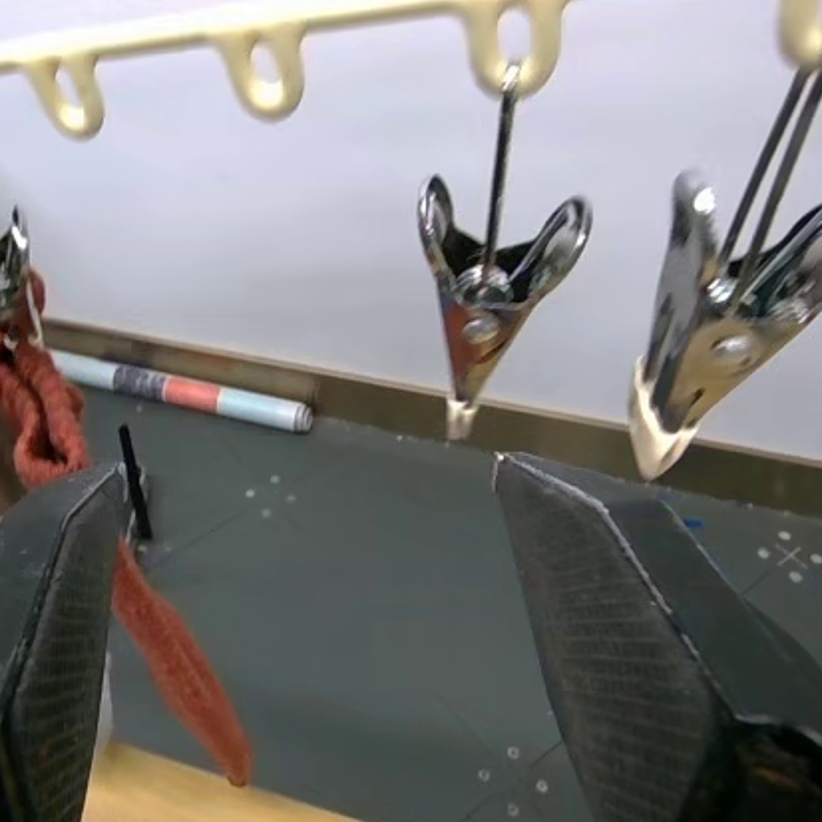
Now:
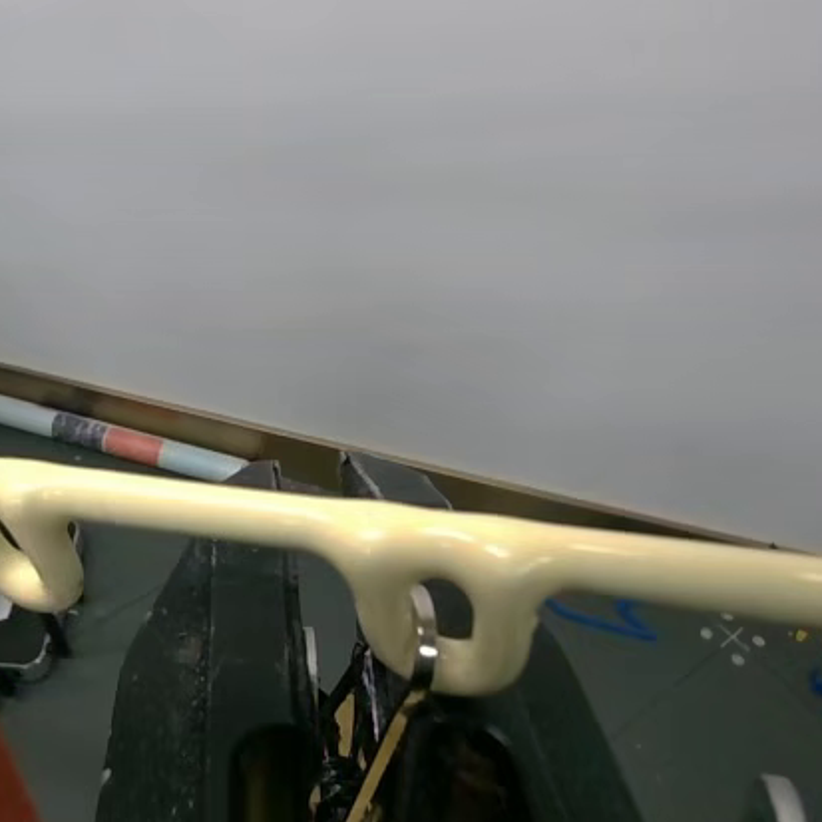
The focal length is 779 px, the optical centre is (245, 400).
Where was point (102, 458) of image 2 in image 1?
[161, 409]
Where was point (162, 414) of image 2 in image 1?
[219, 362]
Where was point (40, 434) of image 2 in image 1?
[102, 387]
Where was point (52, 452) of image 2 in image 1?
[113, 405]
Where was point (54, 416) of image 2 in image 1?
[115, 370]
